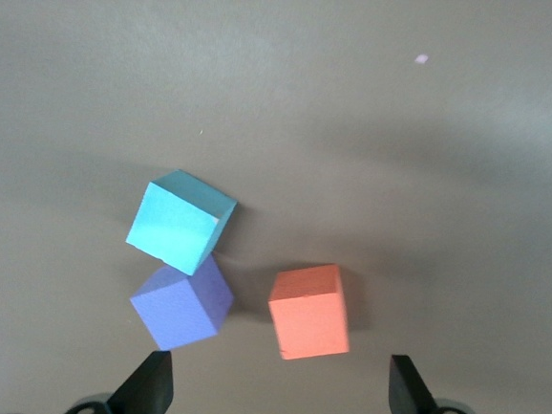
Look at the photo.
[request] Asked which side of the light blue block located at (x=183, y=214) the orange block located at (x=307, y=298) is on, which answer would be a lie, left or right?
(a) right (b) left
[reply] (b)
[request] If I push the light blue block located at (x=183, y=214) from its left side, will it move toward the centre or away from the centre of the photo?
(a) away from the centre (b) toward the centre
[reply] (b)
[request] Suppose the orange block located at (x=307, y=298) stays put and the purple block located at (x=183, y=308) is blown toward it. Would the purple block located at (x=183, y=308) drift to the right in the photo?
(a) yes (b) no
[reply] (a)
[request] Suppose the photo is turned upside down. Does the light blue block located at (x=183, y=214) end up nearer the top than the orange block located at (x=307, y=298)?
(a) no (b) yes
[reply] (a)
[request] Would the centre of the photo get closer to the purple block located at (x=183, y=308) if the purple block located at (x=183, y=308) were nudged slightly leftward?
(a) no (b) yes
[reply] (a)
